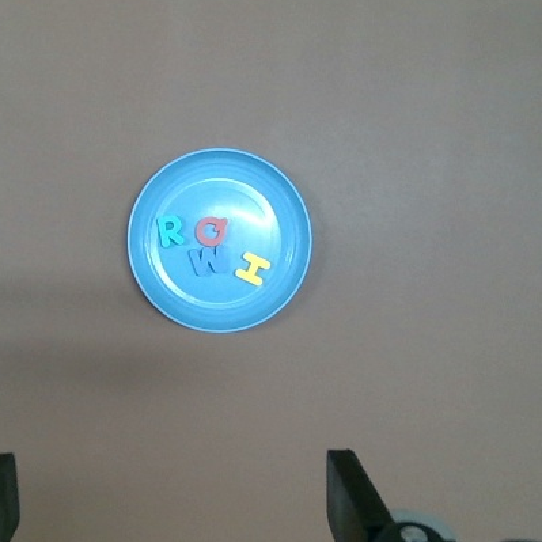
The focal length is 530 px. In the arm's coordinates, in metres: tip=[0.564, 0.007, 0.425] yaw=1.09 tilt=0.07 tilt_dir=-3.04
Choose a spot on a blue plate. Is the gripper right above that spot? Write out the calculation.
Blue plate: pixel (218, 302)
Spot straight below the gripper: (209, 298)
Offset right in the image ≈ 0.009 m
Offset up in the image ≈ -0.004 m
Image right, in the arm's axes = (cos(yaw), sin(yaw)) = (cos(1.09), sin(1.09)) = (0.462, 0.887)
Image up, in the arm's axes = (-sin(yaw), cos(yaw)) = (-0.887, 0.462)
Move = offset right * image right + offset up * image up = 0.009 * (0.462, 0.887) + (-0.004) * (-0.887, 0.462) = (0.008, 0.006) m
Target = tip + move = (0.564, 0.007) + (0.008, 0.006) = (0.572, 0.013) m
Length of the move = sqrt(0.008^2 + 0.006^2) = 0.010 m
Lined up (within 0.02 m)? 0.010 < 0.02, so yes
